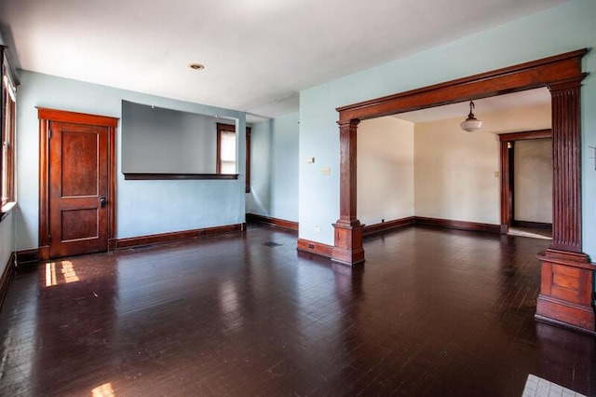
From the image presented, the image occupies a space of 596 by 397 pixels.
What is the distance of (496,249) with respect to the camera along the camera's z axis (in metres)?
5.62

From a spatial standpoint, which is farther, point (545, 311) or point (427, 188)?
point (427, 188)

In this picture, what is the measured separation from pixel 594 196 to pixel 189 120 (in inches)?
295

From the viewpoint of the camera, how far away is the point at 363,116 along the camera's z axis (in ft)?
14.7

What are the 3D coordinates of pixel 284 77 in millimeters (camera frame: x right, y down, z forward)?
(-213, -1903, 4770)

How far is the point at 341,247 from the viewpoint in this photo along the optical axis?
4.78m

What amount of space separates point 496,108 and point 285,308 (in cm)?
664

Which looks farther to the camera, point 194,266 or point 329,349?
point 194,266

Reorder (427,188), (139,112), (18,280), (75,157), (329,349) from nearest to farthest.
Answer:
(329,349) < (18,280) < (75,157) < (139,112) < (427,188)

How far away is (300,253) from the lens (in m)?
5.29

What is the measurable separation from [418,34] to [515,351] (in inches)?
124

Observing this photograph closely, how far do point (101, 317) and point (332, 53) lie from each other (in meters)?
3.87

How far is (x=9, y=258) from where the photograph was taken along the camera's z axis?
4.13 meters

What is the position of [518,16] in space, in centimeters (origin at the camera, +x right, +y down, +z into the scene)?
(215, -178, 295)

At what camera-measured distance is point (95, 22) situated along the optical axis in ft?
10.2

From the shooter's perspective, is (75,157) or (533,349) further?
(75,157)

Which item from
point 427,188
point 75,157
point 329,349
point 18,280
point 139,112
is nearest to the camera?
point 329,349

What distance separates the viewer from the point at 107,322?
2.72 meters

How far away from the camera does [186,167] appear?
759 centimetres

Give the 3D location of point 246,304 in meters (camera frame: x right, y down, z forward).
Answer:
(-0.54, 1.10, 3.14)

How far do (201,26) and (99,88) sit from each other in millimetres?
3116

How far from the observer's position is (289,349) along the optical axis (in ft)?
7.55

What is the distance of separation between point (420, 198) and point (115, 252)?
25.3ft
